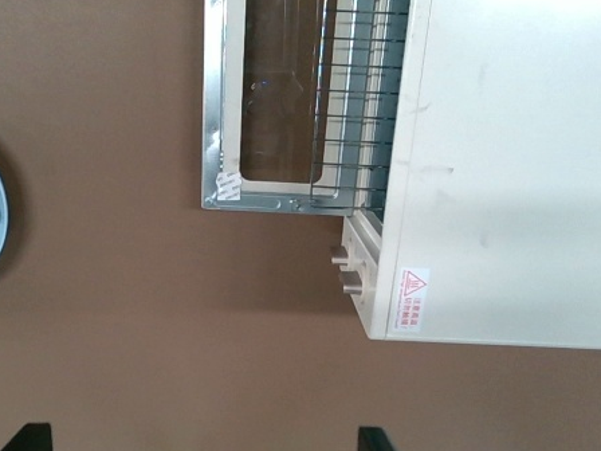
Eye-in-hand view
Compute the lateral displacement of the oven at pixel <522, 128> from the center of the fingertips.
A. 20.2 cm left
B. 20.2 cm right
B
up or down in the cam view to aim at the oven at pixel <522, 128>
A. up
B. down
A
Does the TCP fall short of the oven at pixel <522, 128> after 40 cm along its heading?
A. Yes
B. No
B
